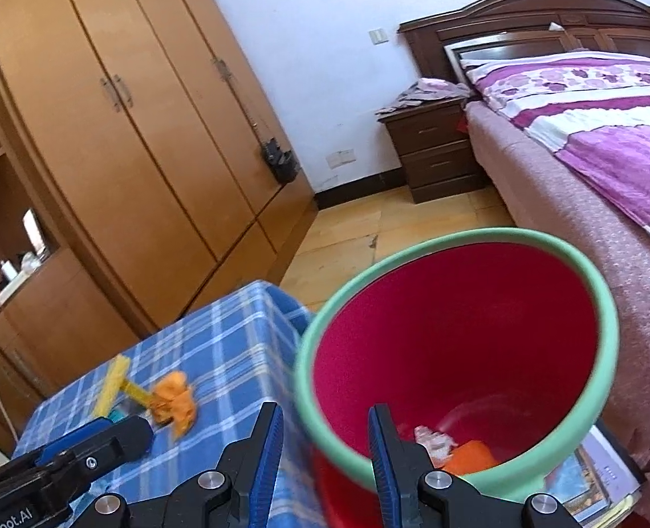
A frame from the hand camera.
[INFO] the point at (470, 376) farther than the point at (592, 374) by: 9 inches
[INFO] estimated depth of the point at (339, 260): 67 inches
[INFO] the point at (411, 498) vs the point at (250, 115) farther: the point at (250, 115)
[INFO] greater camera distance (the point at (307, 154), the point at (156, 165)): the point at (307, 154)
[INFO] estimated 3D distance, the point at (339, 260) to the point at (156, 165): 37 inches
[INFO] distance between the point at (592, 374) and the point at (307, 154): 88 inches
